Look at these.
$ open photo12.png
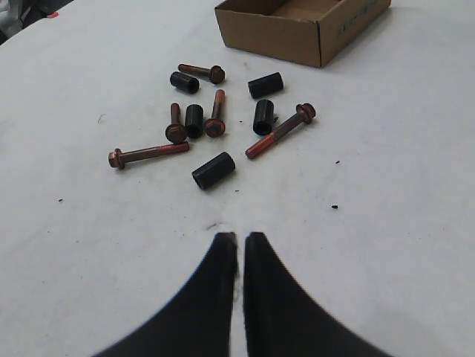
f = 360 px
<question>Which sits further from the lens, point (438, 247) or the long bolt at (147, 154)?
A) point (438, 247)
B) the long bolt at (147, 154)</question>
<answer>B</answer>
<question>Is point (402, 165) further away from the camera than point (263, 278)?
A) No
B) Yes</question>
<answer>B</answer>
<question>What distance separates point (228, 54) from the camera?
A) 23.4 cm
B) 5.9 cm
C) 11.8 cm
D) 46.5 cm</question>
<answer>D</answer>
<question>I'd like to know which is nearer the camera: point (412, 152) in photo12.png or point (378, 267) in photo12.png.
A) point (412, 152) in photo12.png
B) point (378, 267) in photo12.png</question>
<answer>B</answer>
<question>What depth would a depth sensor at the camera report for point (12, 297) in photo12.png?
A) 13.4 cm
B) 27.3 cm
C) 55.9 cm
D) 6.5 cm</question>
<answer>B</answer>
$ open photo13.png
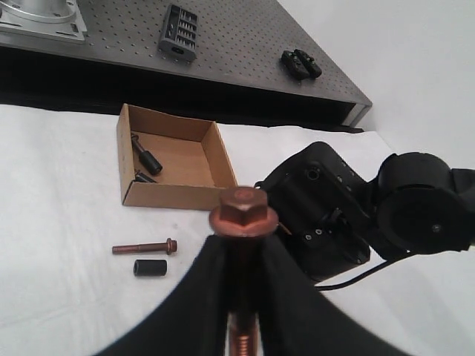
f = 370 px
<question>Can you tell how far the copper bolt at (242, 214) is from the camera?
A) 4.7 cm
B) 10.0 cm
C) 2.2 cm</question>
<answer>B</answer>
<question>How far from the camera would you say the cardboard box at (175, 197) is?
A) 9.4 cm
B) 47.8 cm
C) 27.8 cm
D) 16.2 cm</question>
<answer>B</answer>
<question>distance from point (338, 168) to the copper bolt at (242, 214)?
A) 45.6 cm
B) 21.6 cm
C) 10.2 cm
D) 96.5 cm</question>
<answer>B</answer>
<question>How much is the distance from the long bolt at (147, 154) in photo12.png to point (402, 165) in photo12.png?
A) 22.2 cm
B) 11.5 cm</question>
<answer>A</answer>
